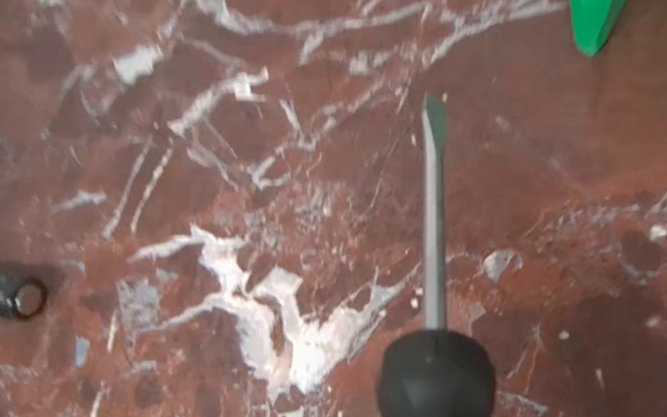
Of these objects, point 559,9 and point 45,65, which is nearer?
point 559,9

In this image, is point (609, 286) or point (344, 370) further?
point (344, 370)

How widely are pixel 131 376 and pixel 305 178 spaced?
8.2 cm

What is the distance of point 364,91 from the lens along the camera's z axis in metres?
0.203

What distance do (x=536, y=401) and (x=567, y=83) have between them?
9.7 cm

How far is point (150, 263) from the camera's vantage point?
210 millimetres

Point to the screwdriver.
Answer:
(433, 215)

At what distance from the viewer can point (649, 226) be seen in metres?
0.155

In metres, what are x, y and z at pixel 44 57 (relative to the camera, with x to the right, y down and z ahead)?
(-0.122, -0.062, 0.261)

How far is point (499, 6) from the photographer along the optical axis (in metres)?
0.195

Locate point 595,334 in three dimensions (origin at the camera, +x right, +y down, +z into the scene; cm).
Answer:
(7.6, 3.4, 15.2)

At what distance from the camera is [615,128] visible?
6.58 inches

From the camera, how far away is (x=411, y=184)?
0.186 m

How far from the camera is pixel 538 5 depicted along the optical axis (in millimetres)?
190

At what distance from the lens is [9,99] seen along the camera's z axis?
259 millimetres

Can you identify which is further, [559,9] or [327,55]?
[327,55]

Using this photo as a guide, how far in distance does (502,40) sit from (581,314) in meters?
0.095

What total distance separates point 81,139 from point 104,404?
97mm
